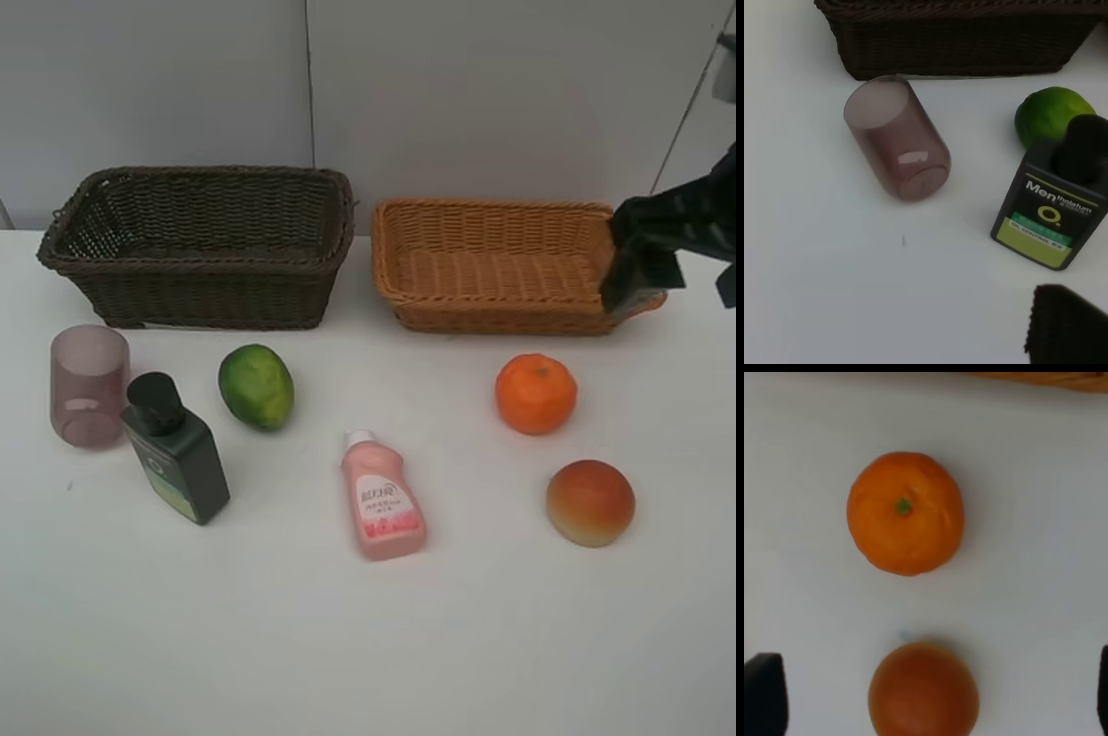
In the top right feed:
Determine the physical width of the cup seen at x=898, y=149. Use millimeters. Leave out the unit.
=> 55
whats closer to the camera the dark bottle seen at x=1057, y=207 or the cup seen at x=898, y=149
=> dark bottle
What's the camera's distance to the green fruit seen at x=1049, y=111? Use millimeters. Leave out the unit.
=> 442
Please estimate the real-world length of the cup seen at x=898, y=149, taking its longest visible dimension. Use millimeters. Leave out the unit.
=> 113
